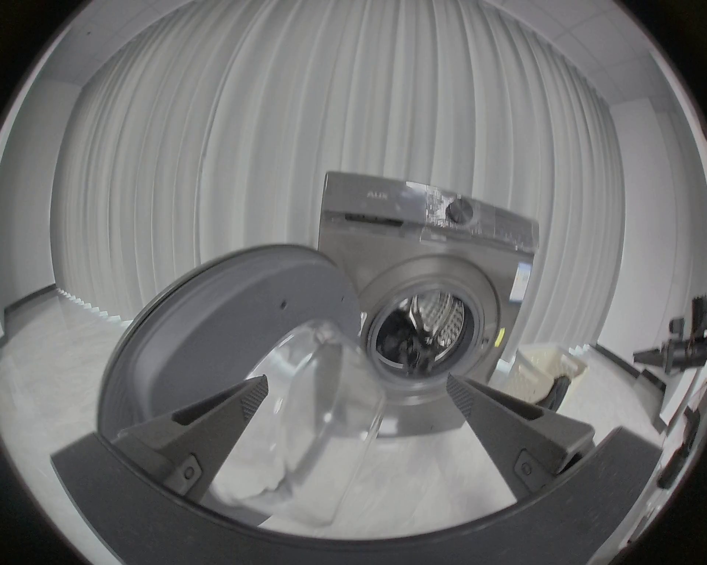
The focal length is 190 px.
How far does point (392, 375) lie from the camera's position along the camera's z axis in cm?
50.6

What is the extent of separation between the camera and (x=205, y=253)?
2.392ft

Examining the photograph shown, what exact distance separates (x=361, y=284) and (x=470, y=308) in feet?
0.985

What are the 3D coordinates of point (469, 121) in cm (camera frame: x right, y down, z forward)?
(56.4, -77.4, 65.7)

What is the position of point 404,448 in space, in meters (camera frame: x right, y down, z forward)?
(0.187, 0.606, 0.544)

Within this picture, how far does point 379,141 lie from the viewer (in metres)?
0.714

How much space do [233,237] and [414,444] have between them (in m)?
1.097

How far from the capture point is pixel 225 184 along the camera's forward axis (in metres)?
0.673

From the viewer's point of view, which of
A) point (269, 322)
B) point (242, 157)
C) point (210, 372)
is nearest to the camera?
point (210, 372)

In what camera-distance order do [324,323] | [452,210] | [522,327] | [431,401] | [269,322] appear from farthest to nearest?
[522,327], [431,401], [452,210], [324,323], [269,322]

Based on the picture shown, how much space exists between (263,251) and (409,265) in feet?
1.111

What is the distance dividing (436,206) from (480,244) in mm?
144

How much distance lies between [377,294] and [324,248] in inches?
6.38

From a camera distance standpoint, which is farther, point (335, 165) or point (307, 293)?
point (335, 165)

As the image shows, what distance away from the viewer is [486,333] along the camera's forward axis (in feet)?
1.575

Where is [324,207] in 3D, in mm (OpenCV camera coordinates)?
(-53, -142, 344)

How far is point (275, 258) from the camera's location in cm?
14.8

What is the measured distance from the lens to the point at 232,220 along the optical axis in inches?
27.97

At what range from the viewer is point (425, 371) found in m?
0.553

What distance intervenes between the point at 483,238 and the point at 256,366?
0.490 meters

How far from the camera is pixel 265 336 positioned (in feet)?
0.451

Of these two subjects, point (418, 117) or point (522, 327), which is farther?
point (522, 327)

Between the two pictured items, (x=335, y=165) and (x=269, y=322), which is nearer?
(x=269, y=322)
